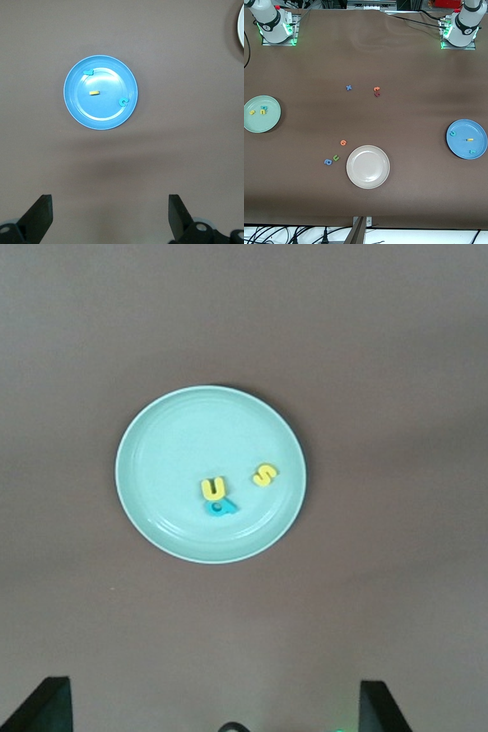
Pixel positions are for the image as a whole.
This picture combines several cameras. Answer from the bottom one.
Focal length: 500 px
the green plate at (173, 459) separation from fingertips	38.7 cm.
